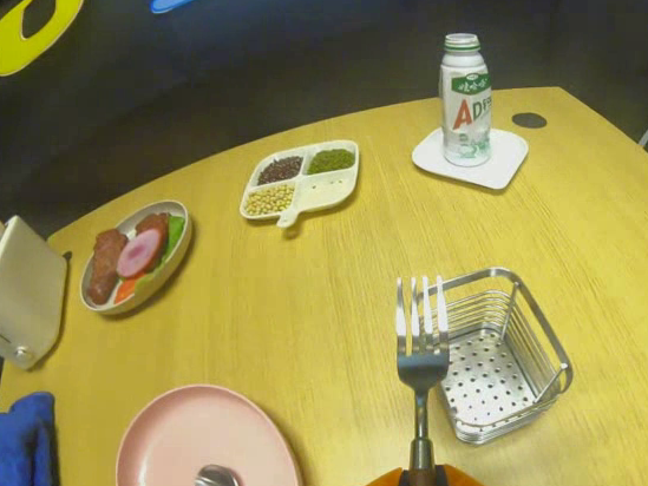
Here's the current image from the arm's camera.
Which of the white coaster at (x=504, y=168) and the table at (x=642, y=270) is the camera farther from?
=> The white coaster
Estimate the camera's range to the pink plate at (x=171, y=447).
=> 0.297 m
Which object, the point at (x=504, y=348) or the bottle at (x=465, y=103), has more distance to the camera?
=> The bottle at (x=465, y=103)
i need the depth for the point at (x=593, y=370)
=> 0.230 m
What distance separates the divided tray at (x=300, y=183) from the bottle at (x=465, y=103)?
=> 0.234 m
how far away is the divided tray at (x=300, y=183) from the camera in this shot
=> 0.509 m
From the viewpoint of this shot, is the point at (x=196, y=116) under 0.3 m away?
=> No
